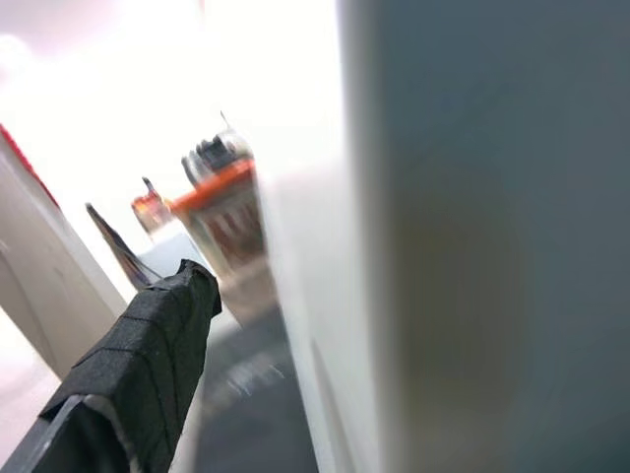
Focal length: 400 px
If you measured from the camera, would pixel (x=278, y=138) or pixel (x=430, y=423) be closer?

pixel (x=430, y=423)

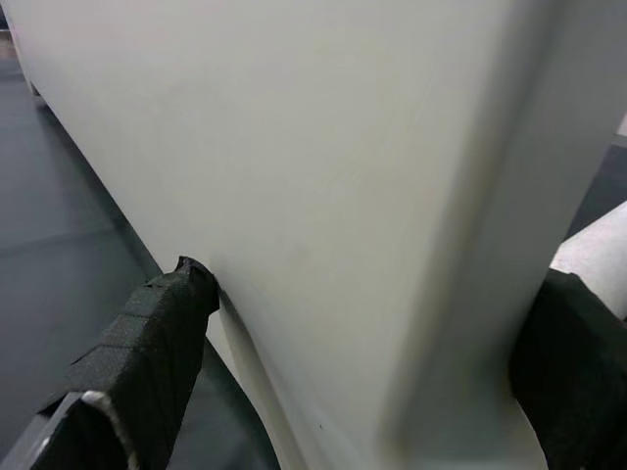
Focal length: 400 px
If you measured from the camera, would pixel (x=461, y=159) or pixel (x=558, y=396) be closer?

pixel (x=461, y=159)

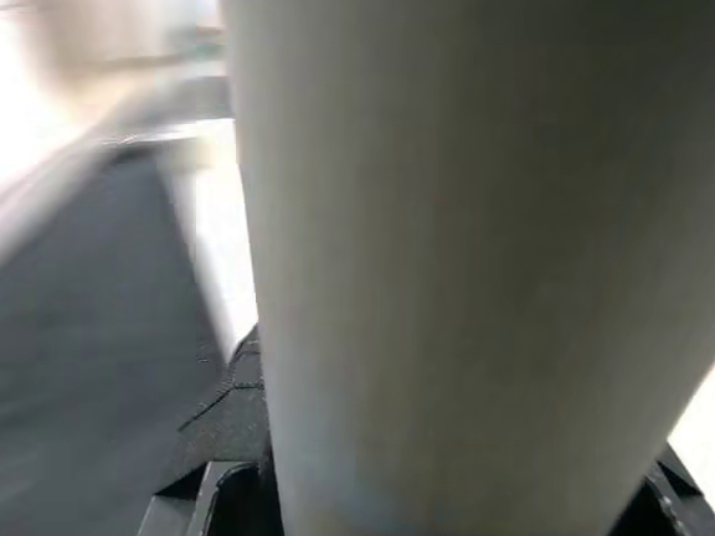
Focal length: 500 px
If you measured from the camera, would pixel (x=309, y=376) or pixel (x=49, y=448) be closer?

pixel (x=309, y=376)

